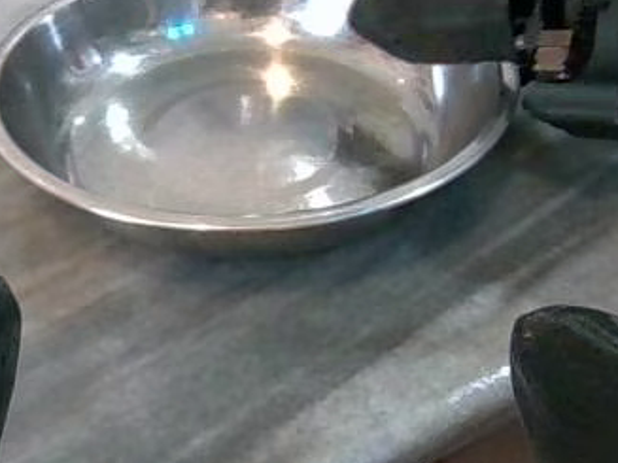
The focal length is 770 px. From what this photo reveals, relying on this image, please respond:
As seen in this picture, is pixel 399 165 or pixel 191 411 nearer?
pixel 191 411

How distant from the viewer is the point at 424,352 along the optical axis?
179mm

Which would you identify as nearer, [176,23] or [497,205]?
[497,205]

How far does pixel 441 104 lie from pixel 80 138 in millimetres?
113

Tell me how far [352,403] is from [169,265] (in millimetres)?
60

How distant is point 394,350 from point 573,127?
0.290 ft

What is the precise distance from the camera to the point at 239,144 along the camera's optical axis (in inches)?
9.22

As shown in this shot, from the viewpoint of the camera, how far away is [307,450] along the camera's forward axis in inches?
6.20

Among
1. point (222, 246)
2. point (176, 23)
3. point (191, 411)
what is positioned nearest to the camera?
point (191, 411)

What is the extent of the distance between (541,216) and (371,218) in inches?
1.87

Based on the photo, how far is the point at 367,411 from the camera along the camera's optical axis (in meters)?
0.166

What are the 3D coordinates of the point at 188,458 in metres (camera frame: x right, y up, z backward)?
(-0.025, -0.047, -0.154)

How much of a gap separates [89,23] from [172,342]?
13.9cm

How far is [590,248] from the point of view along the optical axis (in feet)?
0.664

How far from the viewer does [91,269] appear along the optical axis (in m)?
0.192

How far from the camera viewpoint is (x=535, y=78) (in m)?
0.224

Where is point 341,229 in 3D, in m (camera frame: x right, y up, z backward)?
(0.007, 0.000, -0.193)

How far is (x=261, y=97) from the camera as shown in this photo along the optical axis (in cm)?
25.1

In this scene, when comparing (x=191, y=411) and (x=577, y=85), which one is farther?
(x=577, y=85)

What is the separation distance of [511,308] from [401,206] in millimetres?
36

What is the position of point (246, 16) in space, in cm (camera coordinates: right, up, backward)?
(-2.3, 7.7, -27.8)

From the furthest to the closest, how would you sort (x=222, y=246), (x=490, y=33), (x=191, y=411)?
1. (x=490, y=33)
2. (x=222, y=246)
3. (x=191, y=411)

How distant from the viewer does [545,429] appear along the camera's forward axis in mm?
95
